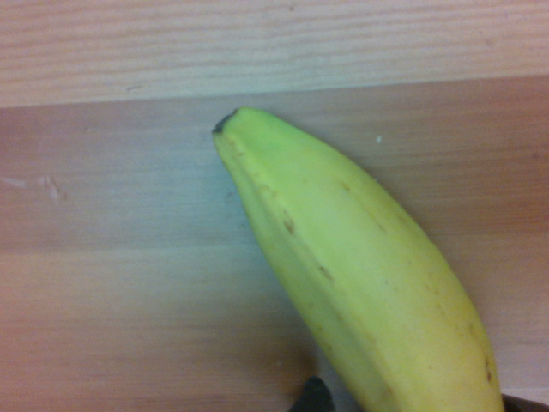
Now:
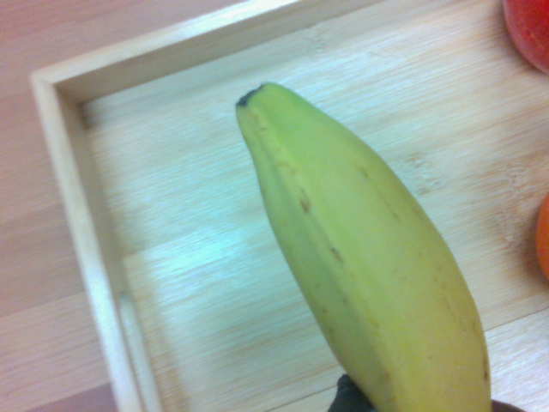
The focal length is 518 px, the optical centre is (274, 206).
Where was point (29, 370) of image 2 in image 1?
out of view
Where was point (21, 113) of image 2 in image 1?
out of view
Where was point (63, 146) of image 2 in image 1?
out of view
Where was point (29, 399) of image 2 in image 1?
out of view
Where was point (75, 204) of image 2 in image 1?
out of view
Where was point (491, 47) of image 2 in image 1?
out of view
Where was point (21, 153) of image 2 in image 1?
out of view
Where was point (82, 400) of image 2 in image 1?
out of view
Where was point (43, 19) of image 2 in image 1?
out of view
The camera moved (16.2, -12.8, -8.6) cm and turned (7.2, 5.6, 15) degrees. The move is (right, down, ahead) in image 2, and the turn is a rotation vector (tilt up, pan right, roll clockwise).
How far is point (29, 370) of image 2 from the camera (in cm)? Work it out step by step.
Match in image 1: out of view, so can't triangulate
Depth by eye: about 22.1 cm
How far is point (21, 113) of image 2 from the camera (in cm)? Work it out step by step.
Match in image 1: out of view, so can't triangulate
Depth by eye: about 23.3 cm
